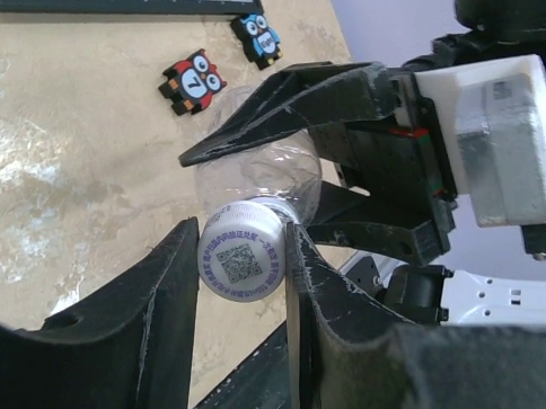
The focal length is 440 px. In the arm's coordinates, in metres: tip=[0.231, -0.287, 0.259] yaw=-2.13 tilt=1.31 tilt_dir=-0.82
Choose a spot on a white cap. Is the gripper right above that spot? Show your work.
White cap: pixel (241, 245)
Spot straight below the gripper: (241, 230)
Offset right in the picture ~ -0.007 m
Offset up in the picture ~ -0.007 m
Picture right, in the arm's axes = (cos(yaw), sin(yaw)) = (cos(-2.13), sin(-2.13)) = (-0.531, -0.848)
Picture up, in the arm's axes = (-sin(yaw), cos(yaw)) = (0.848, -0.531)
Move = offset right * picture right + offset up * picture up = -0.007 * (-0.531, -0.848) + (-0.007) * (0.848, -0.531) = (-0.002, 0.010) m
Goal = tip + move = (0.231, -0.287) + (-0.002, 0.010) = (0.229, -0.277) m
Distance to move = sqrt((-0.002)**2 + 0.010**2) = 0.010 m
Lined up (within 0.02 m)? 0.010 < 0.02, so yes
